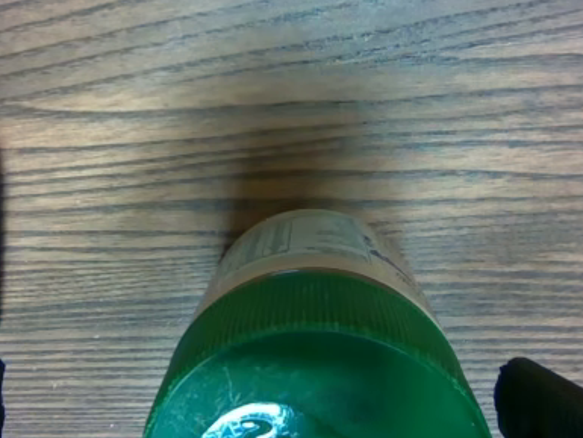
**Question:** the depth at pixel (426, 31), in centimeters?
**Answer:** Roughly 15.0 cm.

**Question:** Pixel (436, 412) closer than pixel (179, 18)?
**Answer:** Yep.

**Question:** Pixel (358, 132) — depth, in centimeters?
**Answer:** That's 15.8 cm.

**Question:** So how far away from us is pixel (330, 187) in this picture, in centimeters?
**Answer:** 16.2 cm, roughly.

**Question:** Pixel (159, 44) — depth, in centimeters?
**Answer:** Depth: 15.2 cm.

**Question:** distance camera pixel (29, 225)
Answer in centimeters.
**Answer:** Roughly 16.8 cm from the viewpoint.

